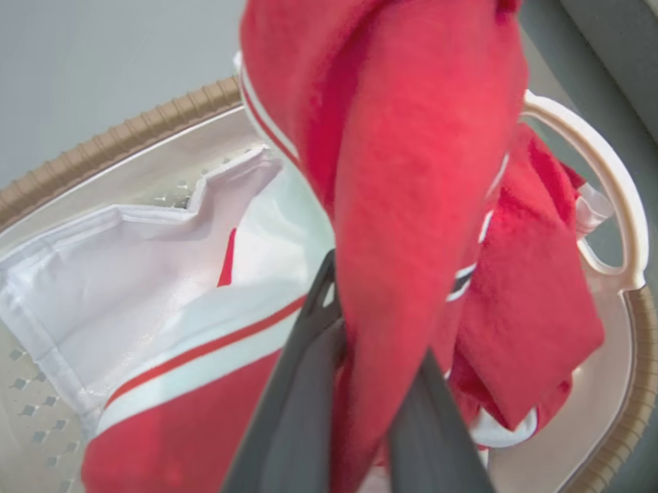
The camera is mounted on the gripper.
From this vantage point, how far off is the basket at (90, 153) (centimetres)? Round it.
The depth is 14 cm.
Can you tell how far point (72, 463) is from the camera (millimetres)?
Point (72, 463) sits about 172 mm away.
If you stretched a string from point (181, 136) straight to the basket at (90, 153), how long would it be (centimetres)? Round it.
I get 4 cm.
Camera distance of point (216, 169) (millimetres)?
It's roughly 194 mm from the lens.
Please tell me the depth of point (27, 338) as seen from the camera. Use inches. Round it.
Point (27, 338) sits about 6 in away.
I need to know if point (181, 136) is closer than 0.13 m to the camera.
Nope
